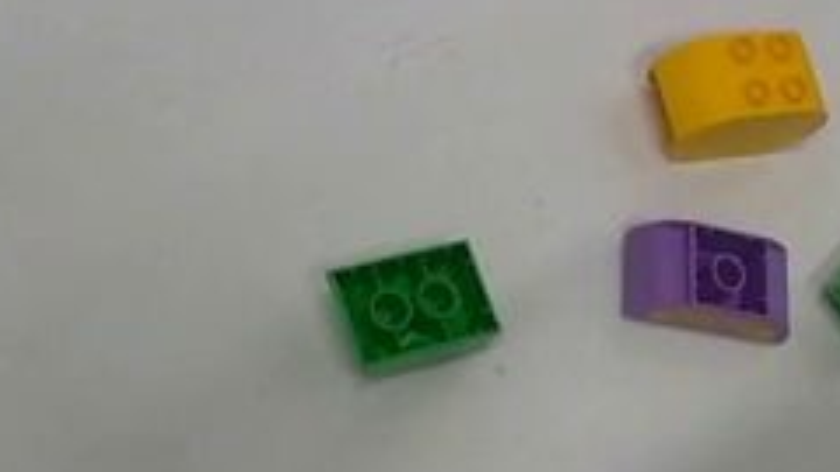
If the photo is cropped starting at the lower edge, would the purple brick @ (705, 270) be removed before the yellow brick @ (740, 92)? yes
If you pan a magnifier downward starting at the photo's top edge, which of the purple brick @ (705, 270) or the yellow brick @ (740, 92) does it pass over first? the yellow brick
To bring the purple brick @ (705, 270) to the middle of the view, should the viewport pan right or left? right
